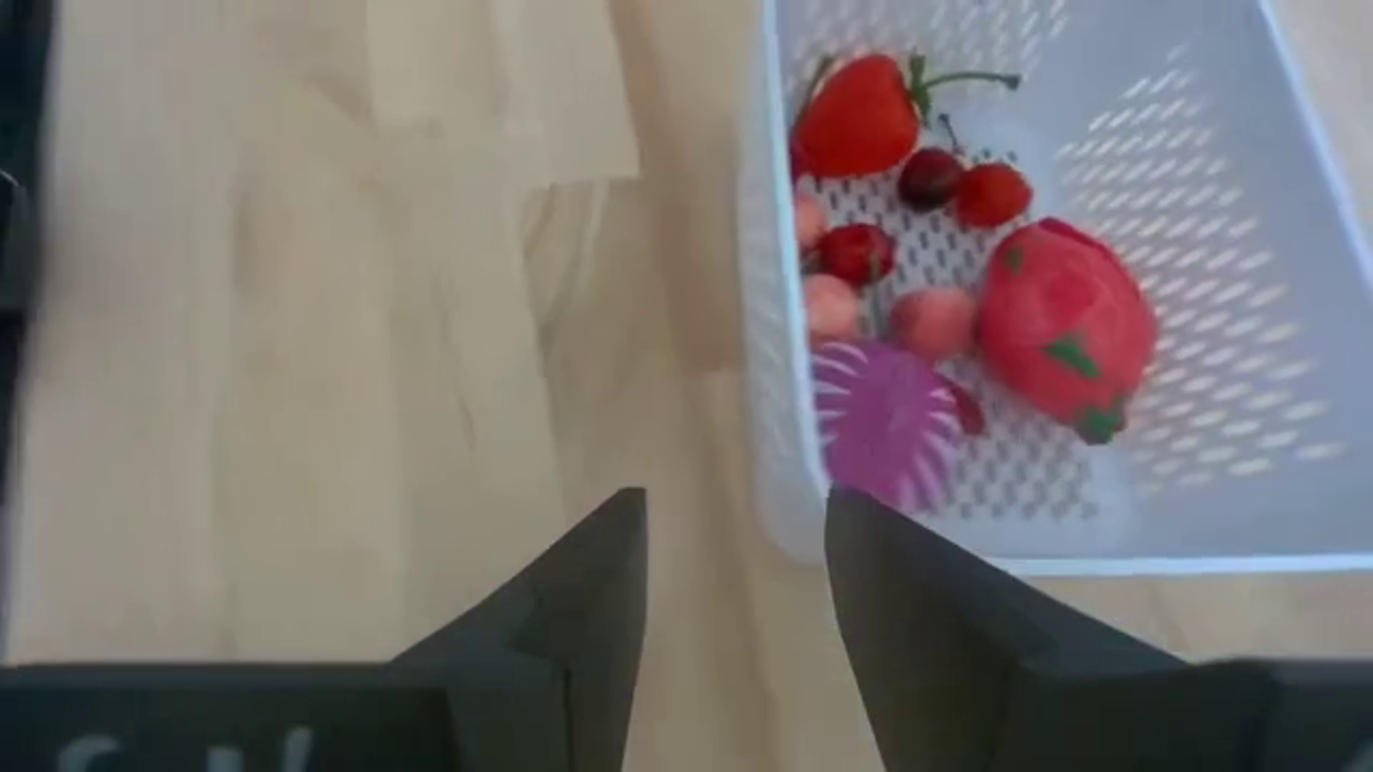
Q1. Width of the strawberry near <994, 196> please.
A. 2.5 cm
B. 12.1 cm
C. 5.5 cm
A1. A.

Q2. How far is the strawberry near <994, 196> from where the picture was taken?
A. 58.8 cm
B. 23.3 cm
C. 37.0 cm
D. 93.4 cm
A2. B.

